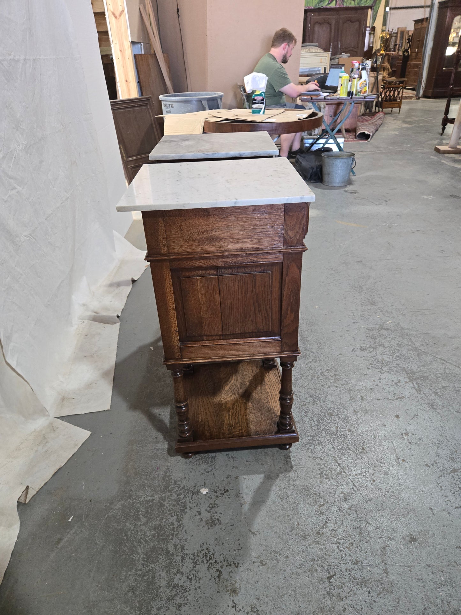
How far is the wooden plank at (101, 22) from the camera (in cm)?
515.2
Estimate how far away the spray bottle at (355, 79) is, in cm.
449.2
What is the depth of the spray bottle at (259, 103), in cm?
265.2
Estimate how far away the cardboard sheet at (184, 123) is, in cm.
236.3
